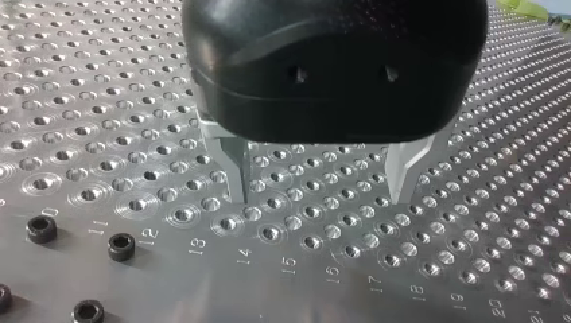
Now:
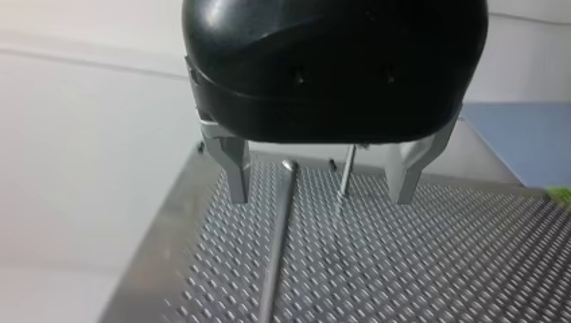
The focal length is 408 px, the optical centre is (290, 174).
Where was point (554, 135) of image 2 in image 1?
out of view
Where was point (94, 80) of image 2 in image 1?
out of view
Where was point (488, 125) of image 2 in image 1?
out of view
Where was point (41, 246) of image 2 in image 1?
out of view
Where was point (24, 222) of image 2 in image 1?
out of view
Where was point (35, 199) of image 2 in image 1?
out of view
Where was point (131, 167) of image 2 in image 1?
out of view
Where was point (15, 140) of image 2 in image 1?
out of view
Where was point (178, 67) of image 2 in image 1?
out of view
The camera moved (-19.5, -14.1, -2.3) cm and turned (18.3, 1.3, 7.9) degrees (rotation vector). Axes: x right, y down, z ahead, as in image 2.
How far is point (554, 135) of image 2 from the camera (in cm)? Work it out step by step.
In image 1: out of view, so can't triangulate
Depth by eye ≈ 109.7 cm
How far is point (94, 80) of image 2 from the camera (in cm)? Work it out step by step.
In image 1: out of view, so can't triangulate
Depth by eye ≈ 113.3 cm
